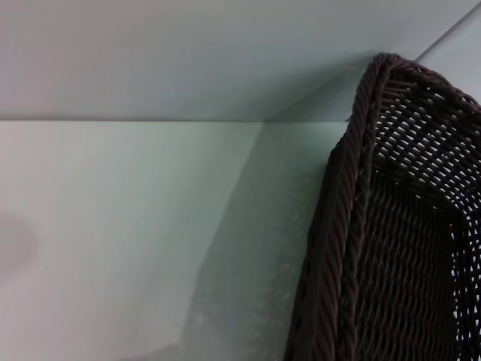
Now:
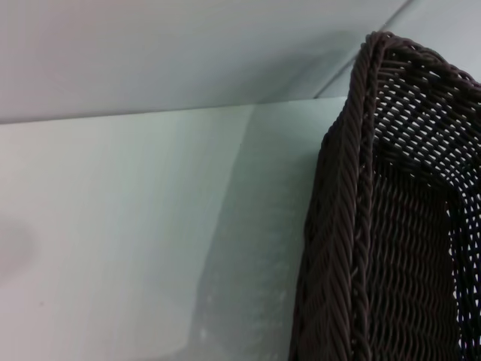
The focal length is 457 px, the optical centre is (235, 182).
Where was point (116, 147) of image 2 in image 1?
[144, 151]
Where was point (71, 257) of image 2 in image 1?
[100, 249]
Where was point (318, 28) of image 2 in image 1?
[337, 52]
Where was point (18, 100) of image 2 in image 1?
[61, 102]
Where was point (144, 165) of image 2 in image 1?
[169, 170]
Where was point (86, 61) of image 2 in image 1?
[126, 69]
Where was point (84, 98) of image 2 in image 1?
[119, 104]
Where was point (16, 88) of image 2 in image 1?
[61, 90]
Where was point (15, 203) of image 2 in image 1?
[52, 196]
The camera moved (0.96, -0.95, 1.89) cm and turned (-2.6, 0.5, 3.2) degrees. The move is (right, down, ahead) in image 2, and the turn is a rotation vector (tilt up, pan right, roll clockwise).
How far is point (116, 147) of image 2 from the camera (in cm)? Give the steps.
Match in image 1: (144, 151)
Lens distortion: small
With the camera's turn undone = (144, 151) rotated by (2.6, -0.5, -3.2) degrees = (137, 135)
Shift in x = 137 - 116 = 21 px
Pixels from centre = 137 - 235 = -98 px
Depth = (focal length * move right - pixels from centre * move ahead) / shift = (457 * 0.96 - (-98) * 1.89) / 21 = (438.72 - (-185.22)) / 21 = 623.94 / 21 = 29.7 cm
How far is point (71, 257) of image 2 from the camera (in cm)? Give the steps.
Match in image 1: (100, 249)
Lens distortion: small
With the camera's turn undone = (100, 249) rotated by (2.6, -0.5, -3.2) degrees = (100, 236)
Shift in x = 100 - 71 = 29 px
Pixels from centre = 100 - 235 = -135 px
Depth = (focal length * move right - pixels from centre * move ahead) / shift = (457 * 0.96 - (-135) * 1.89) / 29 = (438.72 - (-255.15)) / 29 = 693.87 / 29 = 23.9 cm
